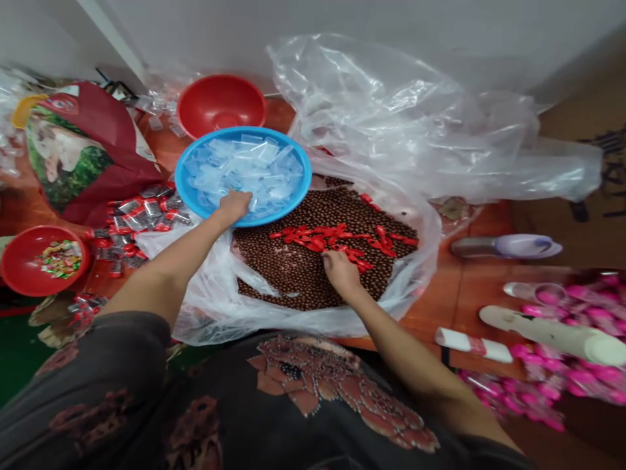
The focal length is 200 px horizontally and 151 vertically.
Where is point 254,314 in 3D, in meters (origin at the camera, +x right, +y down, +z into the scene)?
(-0.142, 0.254, 0.477)

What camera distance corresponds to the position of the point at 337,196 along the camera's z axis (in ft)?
2.00

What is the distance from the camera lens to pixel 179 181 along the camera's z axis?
16.84 inches

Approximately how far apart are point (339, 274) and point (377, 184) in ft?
1.09

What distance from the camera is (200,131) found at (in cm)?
56.5

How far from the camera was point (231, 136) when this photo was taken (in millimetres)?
468

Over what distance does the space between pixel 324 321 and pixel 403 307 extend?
0.660ft

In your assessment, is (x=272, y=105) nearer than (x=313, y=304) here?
No

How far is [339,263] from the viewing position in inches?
19.02

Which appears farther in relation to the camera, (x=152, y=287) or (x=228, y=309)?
(x=228, y=309)

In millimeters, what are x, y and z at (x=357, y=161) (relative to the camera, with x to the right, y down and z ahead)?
(91, -214, 487)

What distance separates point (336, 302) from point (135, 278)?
46.3 centimetres

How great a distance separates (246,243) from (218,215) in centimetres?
19.5

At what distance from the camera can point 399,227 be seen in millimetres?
625

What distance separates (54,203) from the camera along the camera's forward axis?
0.39 metres

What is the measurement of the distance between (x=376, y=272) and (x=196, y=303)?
0.47 m

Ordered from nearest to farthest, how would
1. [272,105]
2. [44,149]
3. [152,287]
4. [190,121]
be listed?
[152,287]
[44,149]
[190,121]
[272,105]

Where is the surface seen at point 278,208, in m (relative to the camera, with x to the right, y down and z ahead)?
(-0.092, -0.093, 0.528)

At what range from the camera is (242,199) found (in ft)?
1.45

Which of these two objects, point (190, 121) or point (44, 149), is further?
point (190, 121)

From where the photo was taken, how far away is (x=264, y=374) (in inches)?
7.30

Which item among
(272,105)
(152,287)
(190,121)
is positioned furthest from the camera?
(272,105)

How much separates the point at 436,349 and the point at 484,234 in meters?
0.44
